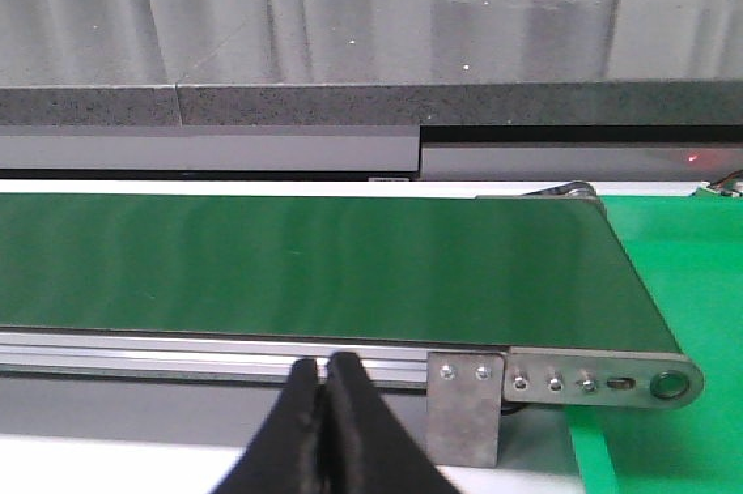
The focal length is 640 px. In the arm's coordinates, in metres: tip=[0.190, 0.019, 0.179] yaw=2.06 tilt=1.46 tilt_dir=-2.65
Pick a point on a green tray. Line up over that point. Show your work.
Green tray: pixel (678, 310)
Going straight down, the gripper lands: below the image
Error right in the image ~ 0.221 m
Error up in the image ~ 0.263 m
Image right, in the arm's axes = (cos(yaw), sin(yaw)) = (cos(2.06), sin(2.06)) = (-0.470, 0.883)
Image up, in the arm's axes = (-sin(yaw), cos(yaw)) = (-0.883, -0.470)
Move = error right * image right + error up * image up = 0.221 * (-0.470, 0.883) + 0.263 * (-0.883, -0.470) = (-0.336, 0.072) m
New position = tip + move = (0.190, 0.019) + (-0.336, 0.072) = (-0.146, 0.091) m
Length of the move = sqrt((-0.336)**2 + 0.072**2) = 0.344 m
Lined up already (within 0.02 m)? 0.344 >= 0.02, so no
